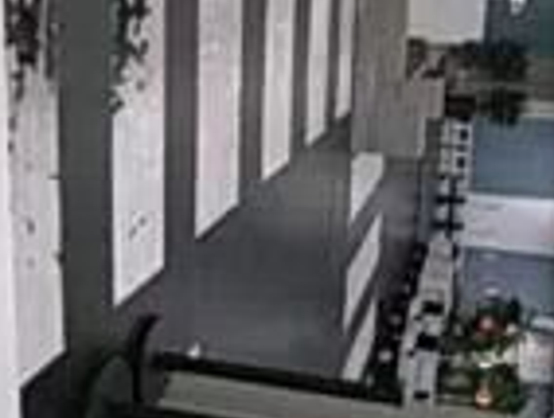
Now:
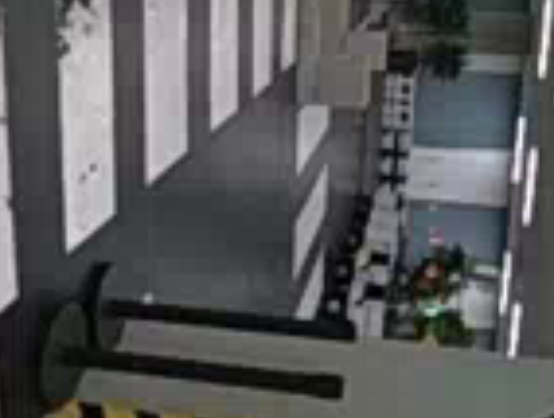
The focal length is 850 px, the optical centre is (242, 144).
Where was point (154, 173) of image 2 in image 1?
[203, 225]
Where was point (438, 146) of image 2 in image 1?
[496, 193]
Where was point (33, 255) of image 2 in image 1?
[80, 311]
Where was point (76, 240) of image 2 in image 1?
[123, 294]
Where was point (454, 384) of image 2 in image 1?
out of view
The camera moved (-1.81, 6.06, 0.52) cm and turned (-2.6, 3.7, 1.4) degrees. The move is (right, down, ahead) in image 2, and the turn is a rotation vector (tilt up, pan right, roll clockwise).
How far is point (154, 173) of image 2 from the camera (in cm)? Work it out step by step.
In image 1: (203, 225)
Lens distortion: small
With the camera's turn undone = (203, 225) rotated by (2.6, -3.7, -1.4) degrees = (149, 188)
Parallax in y = 188 − 173 = 15 px
Pixels from centre = 188 − 144 = 44 px
Depth = (focal length × move down − pixels from centre × move ahead) ÷ parallax = (850 × 6.06 − 44 × 0.52) ÷ 15 = (5151 − 22.88) ÷ 15 = 5128.12 ÷ 15 = 341.9 cm
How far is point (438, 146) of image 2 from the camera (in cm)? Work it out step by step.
In image 1: (496, 193)
Lens distortion: small
With the camera's turn undone = (496, 193) rotated by (2.6, -3.7, -1.4) degrees = (438, 148)
Parallax in y = 148 − 146 = 2 px, too small to triangulate
Estimated depth ≈ 1292.4 cm
